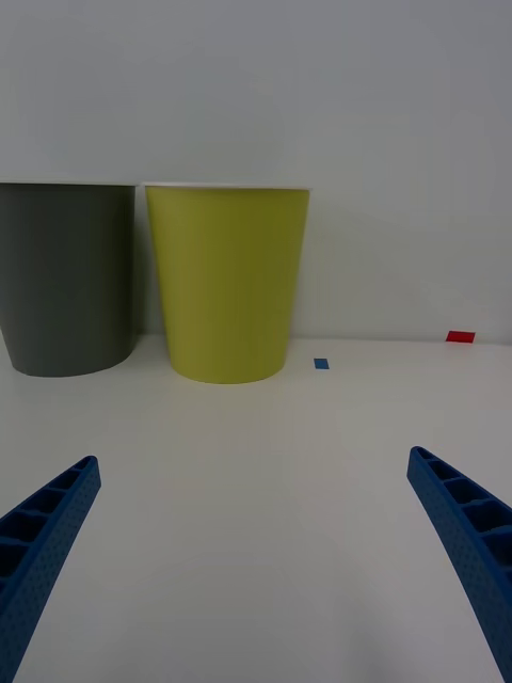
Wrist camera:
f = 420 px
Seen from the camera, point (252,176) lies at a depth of 594mm.
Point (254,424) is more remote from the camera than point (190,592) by 181mm.
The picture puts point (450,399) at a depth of 493mm.
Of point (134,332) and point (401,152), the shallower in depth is point (401,152).
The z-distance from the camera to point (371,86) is 550mm.
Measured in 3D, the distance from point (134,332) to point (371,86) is 494mm.
